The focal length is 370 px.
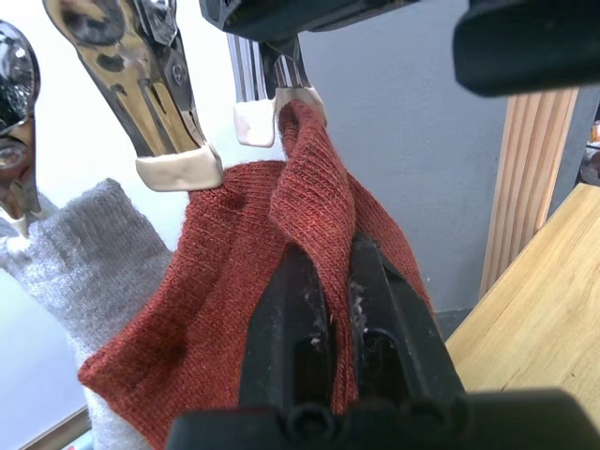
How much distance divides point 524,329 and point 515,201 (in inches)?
4.98

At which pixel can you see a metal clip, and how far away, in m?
(273, 104), 0.106 m

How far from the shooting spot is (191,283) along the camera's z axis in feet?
0.303

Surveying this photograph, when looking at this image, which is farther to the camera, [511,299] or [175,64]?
[511,299]

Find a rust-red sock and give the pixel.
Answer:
[235,310]

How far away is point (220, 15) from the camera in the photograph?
0.087 m

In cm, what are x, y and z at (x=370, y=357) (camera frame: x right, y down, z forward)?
(1.1, 2.3, 6.4)

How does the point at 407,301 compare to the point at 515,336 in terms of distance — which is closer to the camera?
the point at 407,301

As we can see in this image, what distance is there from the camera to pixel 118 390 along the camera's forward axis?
83mm

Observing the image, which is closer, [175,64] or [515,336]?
[175,64]

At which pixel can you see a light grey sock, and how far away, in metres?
[80, 244], 0.085 metres

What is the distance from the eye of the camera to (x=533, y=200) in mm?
319

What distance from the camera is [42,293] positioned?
8.3 centimetres

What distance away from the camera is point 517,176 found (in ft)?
1.044

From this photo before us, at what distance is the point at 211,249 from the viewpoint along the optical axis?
95 millimetres

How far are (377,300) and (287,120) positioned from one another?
6.6 centimetres

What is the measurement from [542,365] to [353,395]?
220 mm

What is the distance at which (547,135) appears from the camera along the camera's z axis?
284mm

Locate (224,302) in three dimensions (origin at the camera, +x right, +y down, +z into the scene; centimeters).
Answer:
(-2.1, 2.1, 9.7)

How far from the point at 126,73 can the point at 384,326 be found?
72mm
